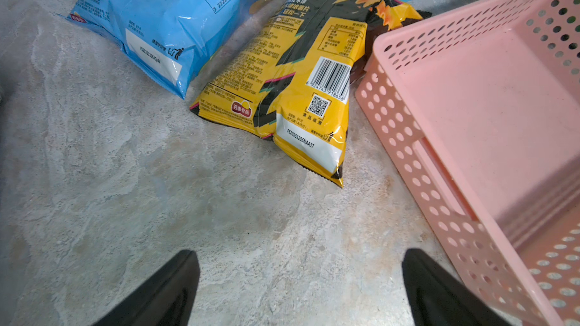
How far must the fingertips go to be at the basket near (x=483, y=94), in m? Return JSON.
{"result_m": 0.341}

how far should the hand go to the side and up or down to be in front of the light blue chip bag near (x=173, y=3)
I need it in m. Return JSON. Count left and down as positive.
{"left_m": 0.112, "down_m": -0.102}

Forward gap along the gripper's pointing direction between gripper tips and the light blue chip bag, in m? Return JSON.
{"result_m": 0.158}

